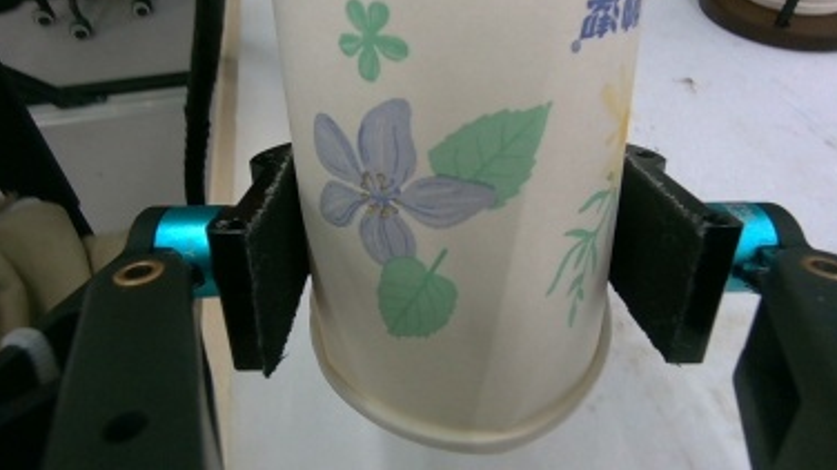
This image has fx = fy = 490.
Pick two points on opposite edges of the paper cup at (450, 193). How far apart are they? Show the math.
Actual span ≈ 5.5 cm
Endpoints: (301, 193), (615, 193)
Span in the image = 615 - 301 = 314 px
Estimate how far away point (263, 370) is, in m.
0.083
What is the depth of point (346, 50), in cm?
6.9
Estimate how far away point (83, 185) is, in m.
1.225
